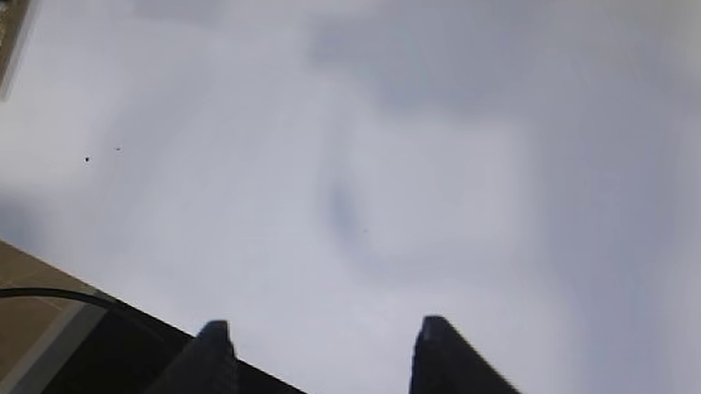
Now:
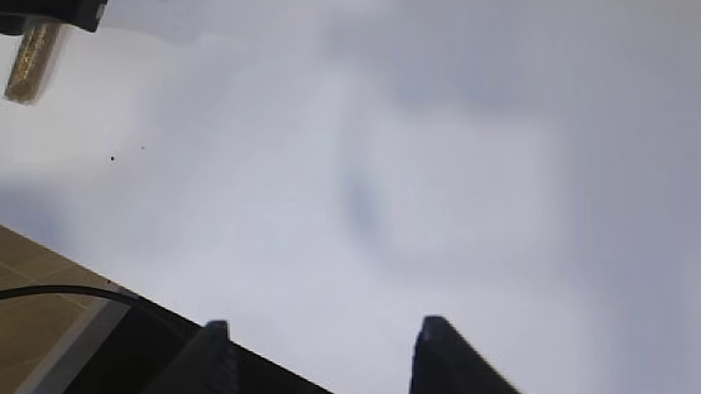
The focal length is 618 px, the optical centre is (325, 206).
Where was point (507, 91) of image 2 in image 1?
[483, 95]
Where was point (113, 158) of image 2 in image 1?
[87, 159]
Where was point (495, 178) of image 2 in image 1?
[472, 181]
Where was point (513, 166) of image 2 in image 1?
[489, 169]
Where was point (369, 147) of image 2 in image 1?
[346, 149]
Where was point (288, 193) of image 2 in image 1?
[265, 196]
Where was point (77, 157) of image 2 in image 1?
[50, 158]
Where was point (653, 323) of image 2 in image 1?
[627, 326]
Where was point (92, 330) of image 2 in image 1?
[68, 333]
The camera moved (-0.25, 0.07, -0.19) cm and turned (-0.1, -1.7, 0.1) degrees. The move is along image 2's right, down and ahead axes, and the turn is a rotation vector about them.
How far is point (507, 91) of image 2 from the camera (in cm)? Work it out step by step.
Same point in image 1: (483, 95)
Lens distortion: small
Without the rotation = (483, 95) rotated by (0.1, 1.7, -0.1) degrees = (503, 93)
Disparity in x = 503 - 507 = -4 px, too small to triangulate
Estimated depth ~ 31.7 cm
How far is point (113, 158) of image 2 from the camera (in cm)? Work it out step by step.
Same point in image 1: (87, 159)
Lens distortion: small
Without the rotation = (87, 159) rotated by (0.1, 1.7, -0.1) degrees = (108, 159)
Disparity in x = 108 - 113 = -5 px, too small to triangulate
Estimated depth ~ 36.4 cm
